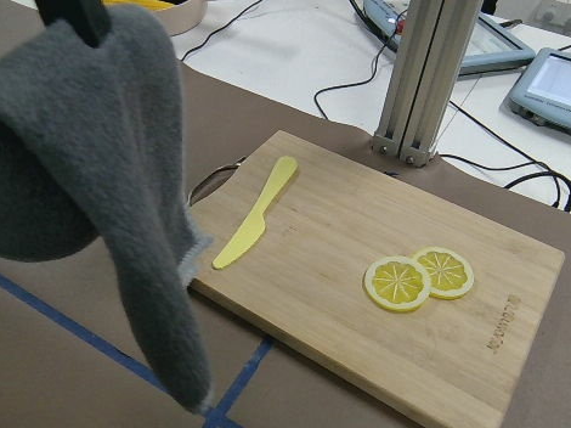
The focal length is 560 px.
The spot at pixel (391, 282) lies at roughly 503 millimeters from the camera.
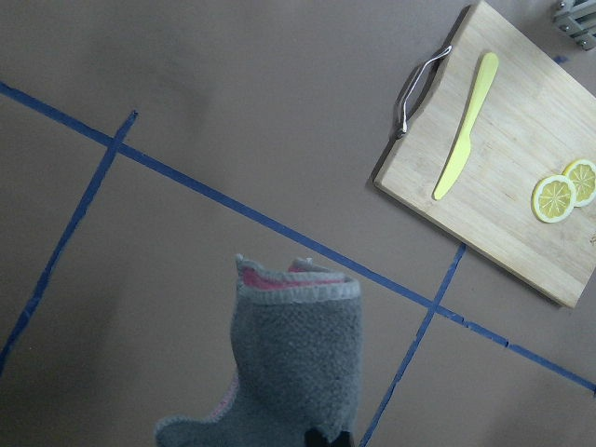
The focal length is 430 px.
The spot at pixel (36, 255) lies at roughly 405 millimeters from the camera.
